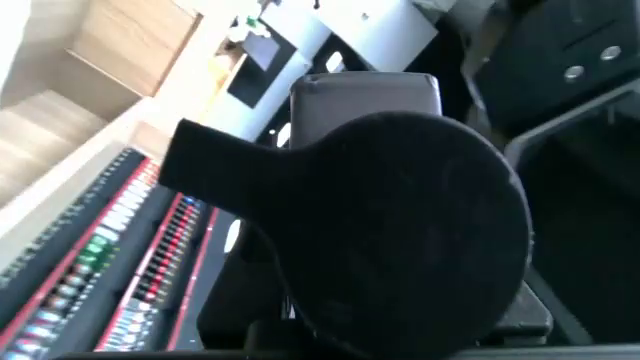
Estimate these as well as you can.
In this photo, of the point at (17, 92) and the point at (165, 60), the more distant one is the point at (165, 60).
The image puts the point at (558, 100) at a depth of 20.5 centimetres.
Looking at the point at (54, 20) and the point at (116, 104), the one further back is the point at (116, 104).
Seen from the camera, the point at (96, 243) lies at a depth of 237.2 centimetres.
